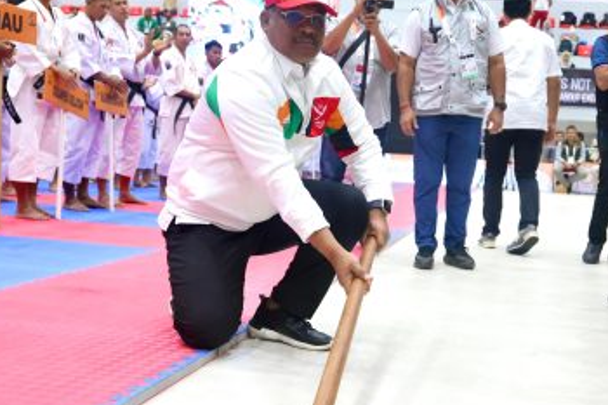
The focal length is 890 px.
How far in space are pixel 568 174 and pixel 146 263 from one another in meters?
8.58

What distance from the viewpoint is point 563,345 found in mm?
2970

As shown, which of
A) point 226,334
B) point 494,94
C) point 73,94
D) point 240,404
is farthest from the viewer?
point 73,94

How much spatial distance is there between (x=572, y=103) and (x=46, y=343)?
14.4 metres

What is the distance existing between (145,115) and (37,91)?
2.40 meters

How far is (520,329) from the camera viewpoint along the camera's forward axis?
3.20 metres

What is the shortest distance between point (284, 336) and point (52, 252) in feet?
6.44

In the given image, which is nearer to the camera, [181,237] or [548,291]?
[181,237]

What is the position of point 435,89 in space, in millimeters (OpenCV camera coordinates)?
(695, -596, 4680)

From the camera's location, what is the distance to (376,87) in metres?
5.23

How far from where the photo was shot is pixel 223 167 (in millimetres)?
2668

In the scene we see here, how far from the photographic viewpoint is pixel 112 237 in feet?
17.0

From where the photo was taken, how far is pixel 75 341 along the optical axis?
262 centimetres

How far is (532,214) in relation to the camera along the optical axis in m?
5.52

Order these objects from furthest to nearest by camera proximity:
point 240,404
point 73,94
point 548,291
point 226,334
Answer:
point 73,94 > point 548,291 > point 226,334 > point 240,404

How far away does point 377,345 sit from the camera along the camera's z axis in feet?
9.48

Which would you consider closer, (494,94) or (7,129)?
(494,94)

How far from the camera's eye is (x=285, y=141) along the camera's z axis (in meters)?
2.73

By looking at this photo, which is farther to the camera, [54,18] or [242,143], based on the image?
[54,18]

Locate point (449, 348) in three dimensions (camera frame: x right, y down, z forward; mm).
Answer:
(474, 476, 2876)

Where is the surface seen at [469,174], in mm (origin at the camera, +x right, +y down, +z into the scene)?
(896, -150, 4762)

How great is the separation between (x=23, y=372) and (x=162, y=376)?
34cm

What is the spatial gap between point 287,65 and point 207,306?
748mm
